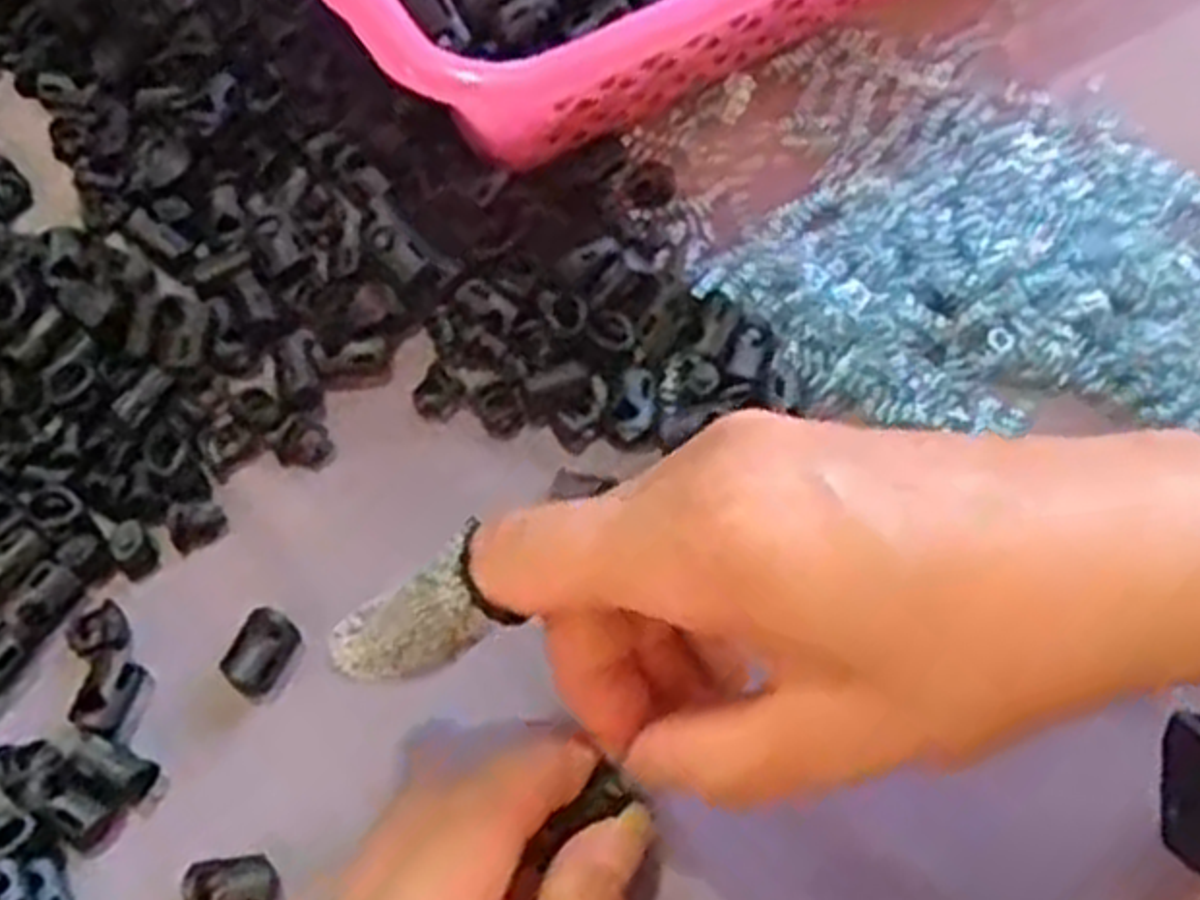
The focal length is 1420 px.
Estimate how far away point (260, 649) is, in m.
0.349
